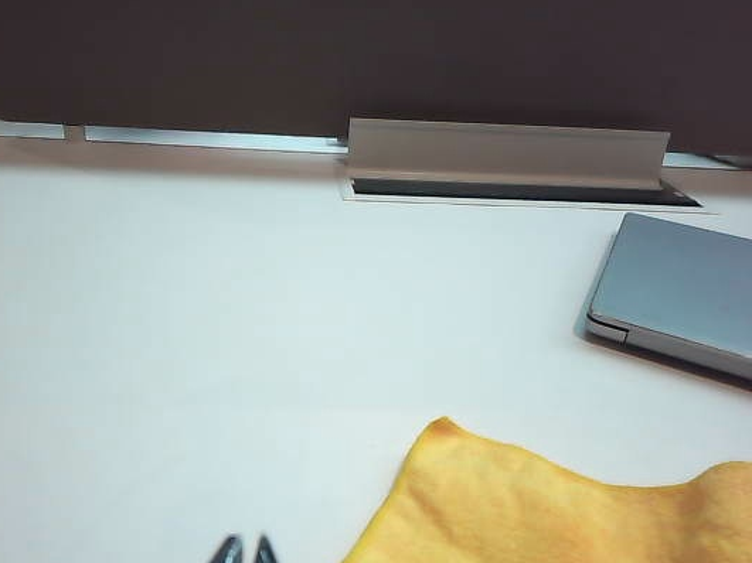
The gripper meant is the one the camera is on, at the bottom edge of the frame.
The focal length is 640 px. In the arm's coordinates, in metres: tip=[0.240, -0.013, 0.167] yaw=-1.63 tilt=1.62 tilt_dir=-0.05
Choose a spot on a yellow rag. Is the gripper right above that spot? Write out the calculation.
Yellow rag: pixel (554, 549)
Going straight down, the gripper lands: below the picture
Error right in the picture ≈ 0.113 m
Error up in the picture ≈ 0.127 m
Picture right, in the arm's axes = (cos(yaw), sin(yaw)) = (cos(-1.63), sin(-1.63)) = (-0.059, -0.998)
Picture up, in the arm's axes = (-sin(yaw), cos(yaw)) = (0.998, -0.059)
Move = error right · picture right + error up · picture up = 0.113 · (-0.059, -0.998) + 0.127 · (0.998, -0.059) = (0.120, -0.120) m
New position = tip + move = (0.240, -0.013) + (0.120, -0.120) = (0.360, -0.133) m
Distance to move = √(0.120² + (-0.120)²) = 0.170 m
Lined up (within 0.02 m)? 0.170 ≥ 0.02, so no
